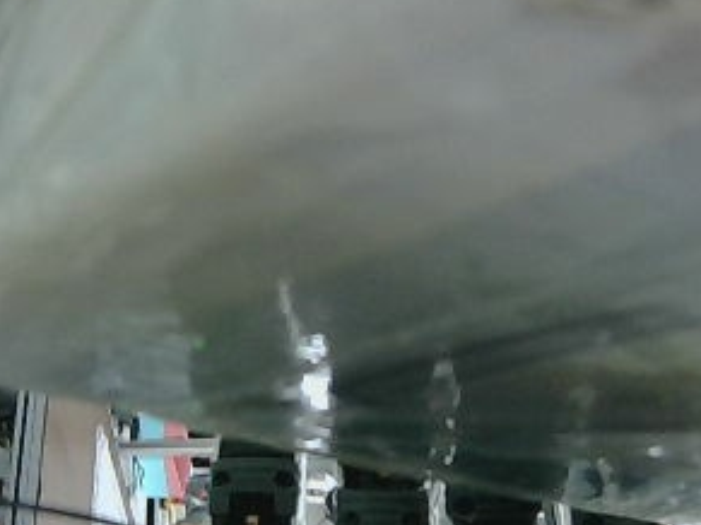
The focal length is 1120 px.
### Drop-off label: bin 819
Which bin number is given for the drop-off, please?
Bin 819

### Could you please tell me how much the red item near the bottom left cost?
I'm sorry, but the photo doesn't show what the red item cost.

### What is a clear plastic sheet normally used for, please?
Wrapping or covering things

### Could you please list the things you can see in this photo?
A blurry, shiny, see-through grey-green sheet fills most of the view, with dark objects, pale upright strips, and blue and red items along the bottom edge.

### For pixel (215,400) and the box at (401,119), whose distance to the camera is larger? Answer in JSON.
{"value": "pixel (215,400)"}

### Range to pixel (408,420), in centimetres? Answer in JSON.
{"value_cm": 12.5}

